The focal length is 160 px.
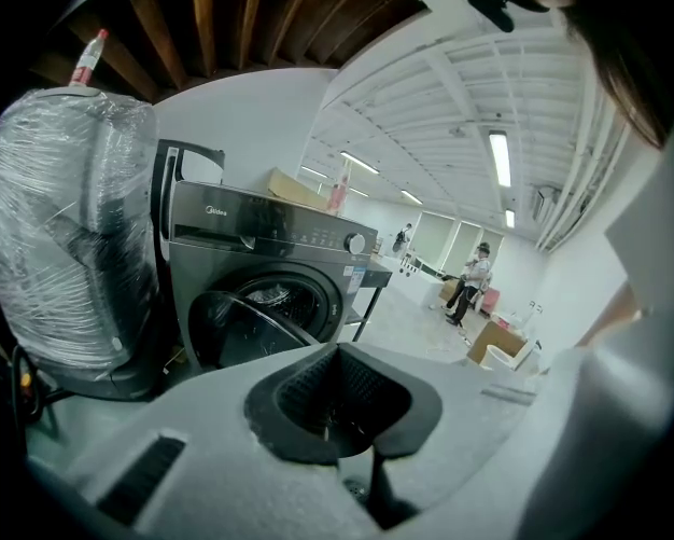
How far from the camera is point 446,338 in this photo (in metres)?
2.238

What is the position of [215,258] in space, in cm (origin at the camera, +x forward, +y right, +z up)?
(32.7, -28.1, 2.5)

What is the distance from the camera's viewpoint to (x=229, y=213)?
30.7 centimetres

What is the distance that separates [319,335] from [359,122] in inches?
123.82

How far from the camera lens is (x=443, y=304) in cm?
369.5

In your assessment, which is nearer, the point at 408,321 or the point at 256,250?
the point at 256,250

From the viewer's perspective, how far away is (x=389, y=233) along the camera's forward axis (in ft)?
18.707

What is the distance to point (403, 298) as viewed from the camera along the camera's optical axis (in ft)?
11.064

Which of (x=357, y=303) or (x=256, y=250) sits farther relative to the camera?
(x=357, y=303)

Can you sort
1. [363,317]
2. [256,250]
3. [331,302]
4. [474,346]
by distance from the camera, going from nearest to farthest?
[256,250]
[331,302]
[363,317]
[474,346]

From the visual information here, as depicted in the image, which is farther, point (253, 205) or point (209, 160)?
point (209, 160)

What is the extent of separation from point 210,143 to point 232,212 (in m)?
1.513

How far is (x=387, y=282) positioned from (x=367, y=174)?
4644 mm

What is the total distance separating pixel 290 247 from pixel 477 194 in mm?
4659

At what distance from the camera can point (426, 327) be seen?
2464mm

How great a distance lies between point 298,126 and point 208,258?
180.2 cm

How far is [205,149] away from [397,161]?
3.816 meters

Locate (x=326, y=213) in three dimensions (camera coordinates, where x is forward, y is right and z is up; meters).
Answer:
(0.421, -0.028, 0.150)

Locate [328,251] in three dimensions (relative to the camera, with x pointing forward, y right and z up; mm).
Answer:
(470, -24, 53)

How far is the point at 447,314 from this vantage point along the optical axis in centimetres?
310.5

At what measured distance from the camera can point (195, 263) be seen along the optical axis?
0.308m

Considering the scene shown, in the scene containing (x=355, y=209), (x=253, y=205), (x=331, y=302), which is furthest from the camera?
(x=355, y=209)

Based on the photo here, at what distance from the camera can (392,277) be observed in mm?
3762
